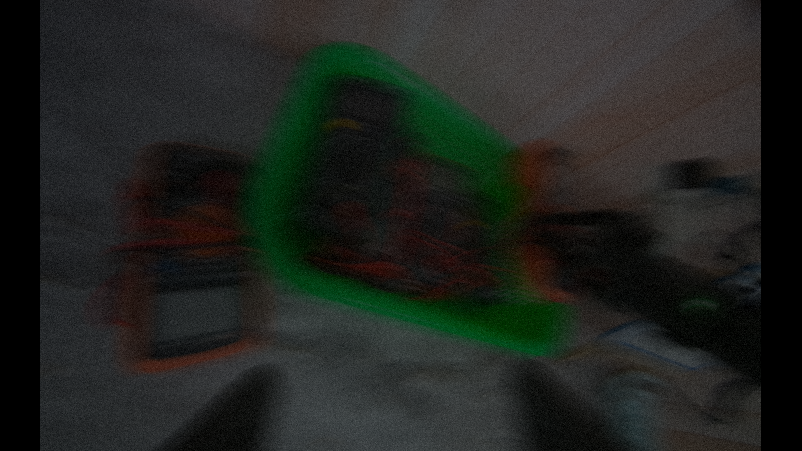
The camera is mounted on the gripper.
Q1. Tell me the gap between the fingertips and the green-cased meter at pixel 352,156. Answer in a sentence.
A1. The distance from the fingertips to the green-cased meter at pixel 352,156 is 19.0 centimeters.

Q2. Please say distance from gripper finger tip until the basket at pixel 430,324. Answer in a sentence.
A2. Measured from the fingertips, the basket at pixel 430,324 is 12.9 centimeters away.

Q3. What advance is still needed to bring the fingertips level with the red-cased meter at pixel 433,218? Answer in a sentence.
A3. Depth-wise, along the approach, the red-cased meter at pixel 433,218 lies in front of the fingers by 23.5 centimeters.

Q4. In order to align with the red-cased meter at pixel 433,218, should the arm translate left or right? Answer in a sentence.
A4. The red-cased meter at pixel 433,218 is positioned to the gripper's right.

